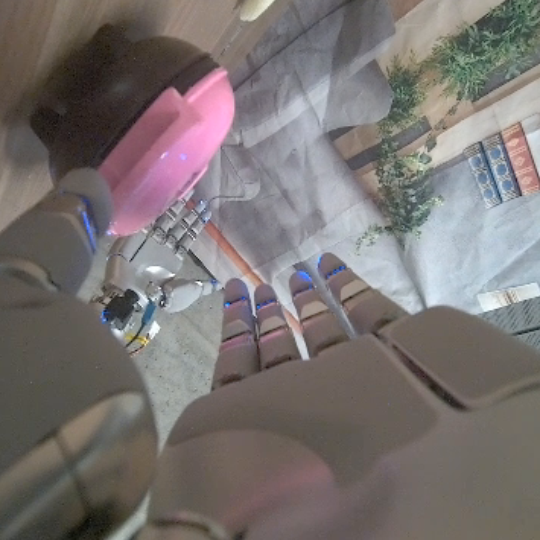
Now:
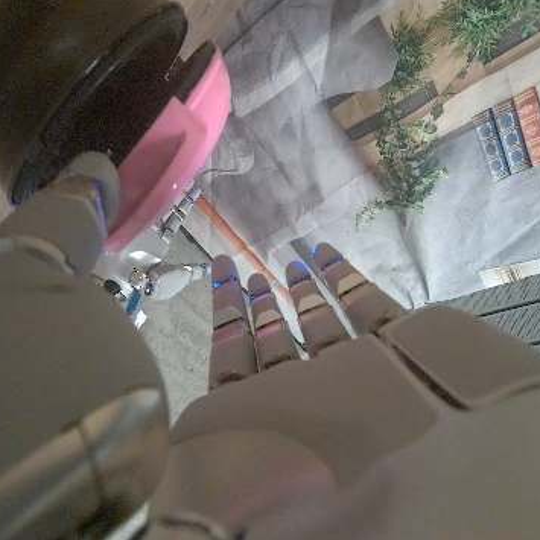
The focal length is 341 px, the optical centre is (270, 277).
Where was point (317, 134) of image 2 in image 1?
[319, 164]
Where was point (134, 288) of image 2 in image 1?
[150, 300]
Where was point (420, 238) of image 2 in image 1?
[419, 261]
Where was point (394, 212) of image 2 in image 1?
[393, 236]
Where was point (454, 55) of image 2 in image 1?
[444, 94]
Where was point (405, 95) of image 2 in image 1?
[401, 128]
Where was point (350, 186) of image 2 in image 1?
[351, 212]
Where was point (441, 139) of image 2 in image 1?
[436, 168]
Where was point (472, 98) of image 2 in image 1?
[463, 132]
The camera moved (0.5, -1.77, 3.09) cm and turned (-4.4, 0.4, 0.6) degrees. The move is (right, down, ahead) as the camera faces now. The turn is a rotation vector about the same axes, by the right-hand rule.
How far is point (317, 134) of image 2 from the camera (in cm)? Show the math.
Same point in image 1: (319, 164)
Lens distortion: small, but non-square pixels can throw off triangulation
Estimated depth ≈ 76.0 cm
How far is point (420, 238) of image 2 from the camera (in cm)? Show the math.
Same point in image 1: (419, 261)
Lens distortion: small
Corrected for the turn = (419, 261) rotated by (4.4, -0.4, -0.6) degrees = (417, 233)
Disparity in y = 233 - 238 = -5 px, too small to triangulate
Estimated depth ≈ 83.0 cm
